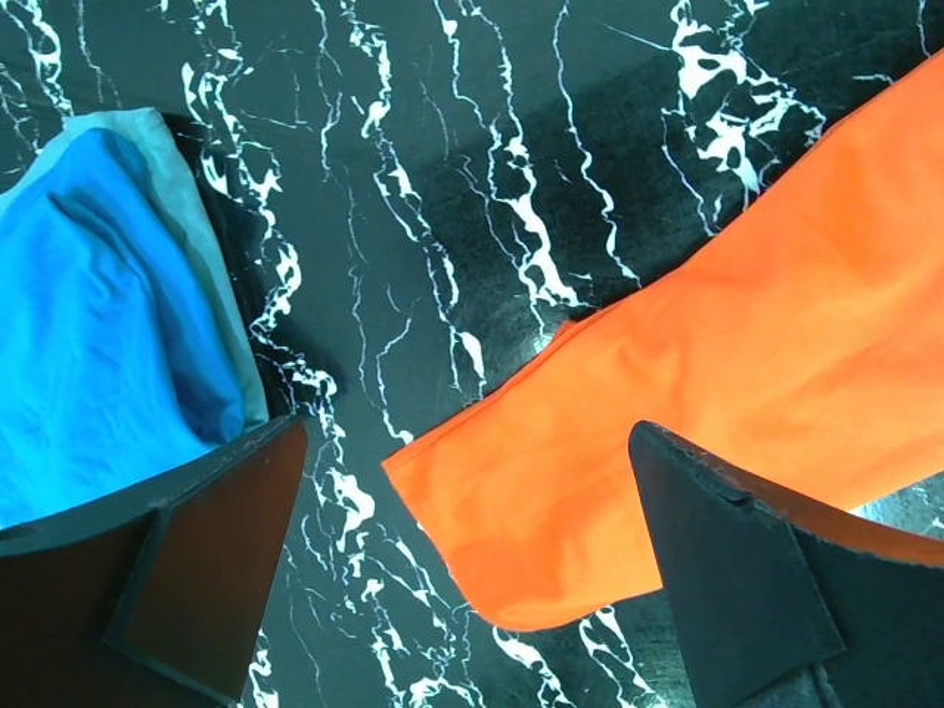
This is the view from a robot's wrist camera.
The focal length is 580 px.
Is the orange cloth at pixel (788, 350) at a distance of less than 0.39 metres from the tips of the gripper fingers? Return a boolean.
true
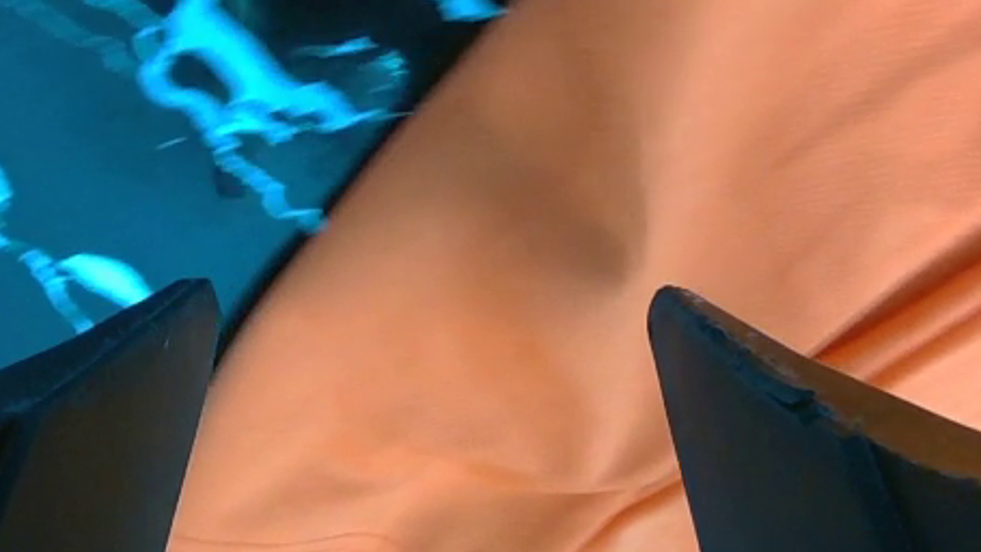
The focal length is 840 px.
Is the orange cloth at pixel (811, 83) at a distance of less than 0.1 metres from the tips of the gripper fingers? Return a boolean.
true
